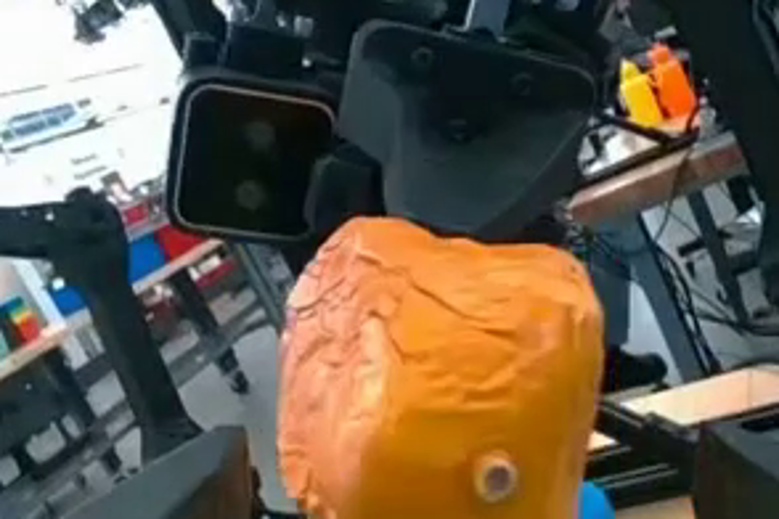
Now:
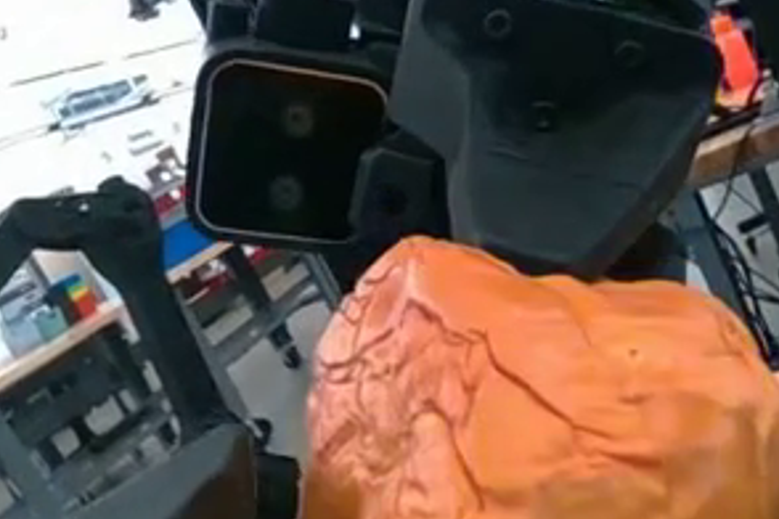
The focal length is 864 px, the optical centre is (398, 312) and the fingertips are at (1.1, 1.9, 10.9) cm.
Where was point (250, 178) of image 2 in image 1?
[219, 183]
